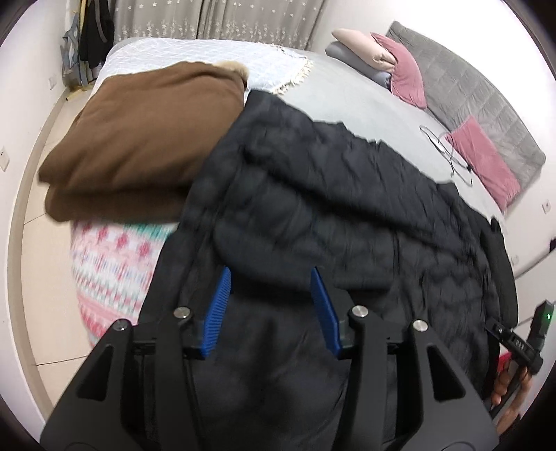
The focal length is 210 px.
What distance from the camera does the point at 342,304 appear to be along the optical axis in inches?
3.15

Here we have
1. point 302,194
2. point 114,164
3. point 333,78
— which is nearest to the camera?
point 114,164

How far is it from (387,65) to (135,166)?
1570 mm

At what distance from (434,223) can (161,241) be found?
0.440 meters

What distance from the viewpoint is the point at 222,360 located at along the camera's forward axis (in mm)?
157

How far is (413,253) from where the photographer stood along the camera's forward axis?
283mm

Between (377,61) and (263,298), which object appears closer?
(263,298)

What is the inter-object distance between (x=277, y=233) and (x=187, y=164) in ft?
0.352

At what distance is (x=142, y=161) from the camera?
16.1 centimetres

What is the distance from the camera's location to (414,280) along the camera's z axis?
10.35 inches

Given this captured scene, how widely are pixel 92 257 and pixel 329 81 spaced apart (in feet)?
3.321

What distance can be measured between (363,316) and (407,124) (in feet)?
3.485

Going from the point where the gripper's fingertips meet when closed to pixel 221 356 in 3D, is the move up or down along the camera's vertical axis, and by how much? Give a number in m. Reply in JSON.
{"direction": "down", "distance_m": 0.081}

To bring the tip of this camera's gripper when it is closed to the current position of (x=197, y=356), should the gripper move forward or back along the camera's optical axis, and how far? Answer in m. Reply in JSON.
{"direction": "back", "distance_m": 0.068}

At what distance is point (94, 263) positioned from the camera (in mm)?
157

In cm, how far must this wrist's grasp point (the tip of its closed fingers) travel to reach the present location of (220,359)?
9.8

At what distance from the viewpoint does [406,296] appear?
249 mm

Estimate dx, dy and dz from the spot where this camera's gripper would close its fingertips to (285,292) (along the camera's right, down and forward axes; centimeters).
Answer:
(1.3, 3.0, 6.4)

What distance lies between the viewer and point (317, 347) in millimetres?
181

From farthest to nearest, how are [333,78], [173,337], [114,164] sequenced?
1. [333,78]
2. [114,164]
3. [173,337]

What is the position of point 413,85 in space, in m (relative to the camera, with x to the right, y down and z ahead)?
(1.021, -0.995, 1.051)

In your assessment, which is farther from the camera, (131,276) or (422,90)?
(422,90)

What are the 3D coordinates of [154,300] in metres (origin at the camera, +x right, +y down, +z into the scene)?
(-0.101, 0.066, 0.158)

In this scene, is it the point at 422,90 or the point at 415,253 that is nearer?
the point at 415,253

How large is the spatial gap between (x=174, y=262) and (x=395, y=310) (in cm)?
26.6

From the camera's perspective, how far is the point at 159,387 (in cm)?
4.1

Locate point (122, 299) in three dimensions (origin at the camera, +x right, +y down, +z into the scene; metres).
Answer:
(-0.134, 0.068, 0.151)
